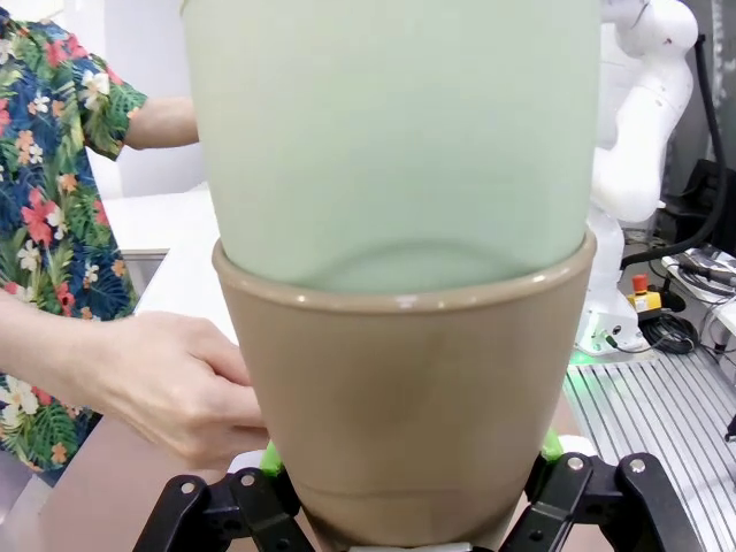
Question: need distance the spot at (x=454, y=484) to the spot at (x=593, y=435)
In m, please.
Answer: approx 0.657 meters

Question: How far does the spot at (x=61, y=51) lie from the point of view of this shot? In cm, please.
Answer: The camera is 43.8 centimeters from the spot at (x=61, y=51).

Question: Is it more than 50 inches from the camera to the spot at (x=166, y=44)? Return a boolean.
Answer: true

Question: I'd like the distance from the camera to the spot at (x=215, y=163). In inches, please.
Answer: 2.4 inches, roughly.

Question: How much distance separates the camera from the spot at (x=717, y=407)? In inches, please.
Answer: It's roughly 23.1 inches from the lens.

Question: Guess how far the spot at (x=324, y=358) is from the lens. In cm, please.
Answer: About 6.4 centimeters.

